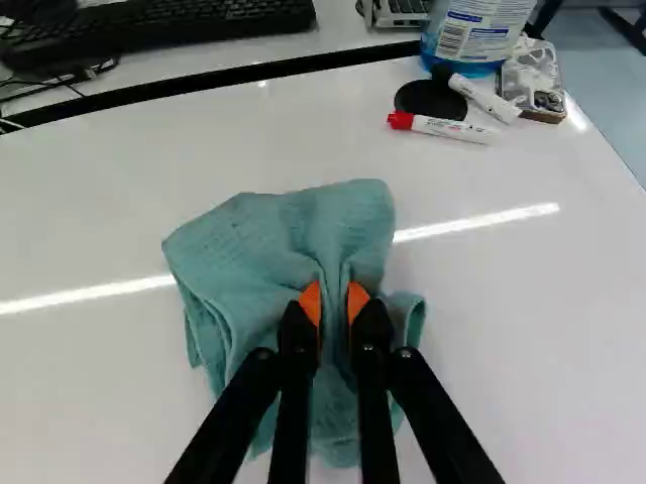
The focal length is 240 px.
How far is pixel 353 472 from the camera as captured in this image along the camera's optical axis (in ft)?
0.535

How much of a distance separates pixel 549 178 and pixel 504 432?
25.3 cm

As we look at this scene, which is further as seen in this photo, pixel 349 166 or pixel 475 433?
pixel 349 166

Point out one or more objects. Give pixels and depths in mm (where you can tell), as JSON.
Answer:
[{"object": "red-capped marker", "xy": [444, 127], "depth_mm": 271}, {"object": "keyboard", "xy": [163, 28], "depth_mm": 320}, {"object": "blue-liquid bottle", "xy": [474, 34], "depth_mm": 266}, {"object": "towel", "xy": [263, 247]}, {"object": "black disc", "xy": [431, 99], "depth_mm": 298}, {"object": "small box", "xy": [535, 85], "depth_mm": 295}]

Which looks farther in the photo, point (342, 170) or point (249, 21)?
point (249, 21)

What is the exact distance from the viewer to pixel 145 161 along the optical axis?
0.270 meters

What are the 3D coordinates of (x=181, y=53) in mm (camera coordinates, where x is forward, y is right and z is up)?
(337, -214, 282)

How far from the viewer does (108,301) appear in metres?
0.213

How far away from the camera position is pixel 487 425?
0.175m

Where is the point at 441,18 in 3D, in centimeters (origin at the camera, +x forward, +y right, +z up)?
(26.7, 12.6, 26.5)

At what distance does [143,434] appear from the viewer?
0.176 meters

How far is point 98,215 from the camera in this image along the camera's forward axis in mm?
246

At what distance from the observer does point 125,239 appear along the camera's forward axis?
9.27 inches

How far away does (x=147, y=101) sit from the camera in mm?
307

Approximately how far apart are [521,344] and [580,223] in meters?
0.147

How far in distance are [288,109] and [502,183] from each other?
262 millimetres

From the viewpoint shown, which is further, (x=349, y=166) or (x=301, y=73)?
(x=301, y=73)

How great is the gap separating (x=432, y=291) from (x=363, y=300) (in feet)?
0.346
